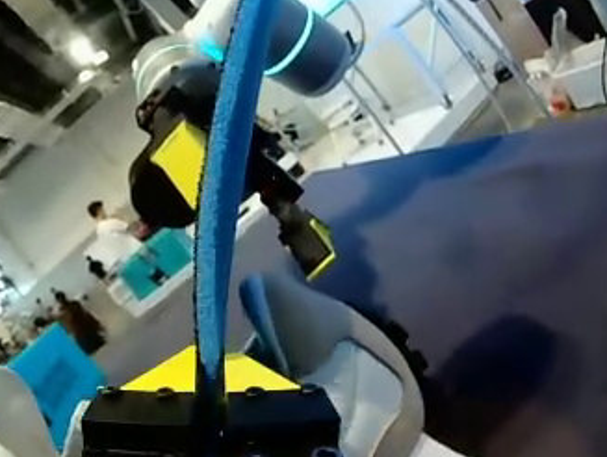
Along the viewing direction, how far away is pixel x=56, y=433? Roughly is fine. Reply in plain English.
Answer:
Pixel x=56, y=433 is at a depth of 40cm.
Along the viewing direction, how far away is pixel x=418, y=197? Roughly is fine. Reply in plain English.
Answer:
Pixel x=418, y=197 is at a depth of 42cm.
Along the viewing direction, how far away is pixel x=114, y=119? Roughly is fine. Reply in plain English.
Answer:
Pixel x=114, y=119 is at a depth of 623cm.
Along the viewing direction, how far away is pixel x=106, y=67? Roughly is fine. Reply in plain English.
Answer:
Pixel x=106, y=67 is at a depth of 609cm.
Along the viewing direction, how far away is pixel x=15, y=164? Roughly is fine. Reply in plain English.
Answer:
Pixel x=15, y=164 is at a depth of 570cm.
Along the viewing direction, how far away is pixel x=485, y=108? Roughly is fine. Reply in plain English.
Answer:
Pixel x=485, y=108 is at a depth of 276cm.
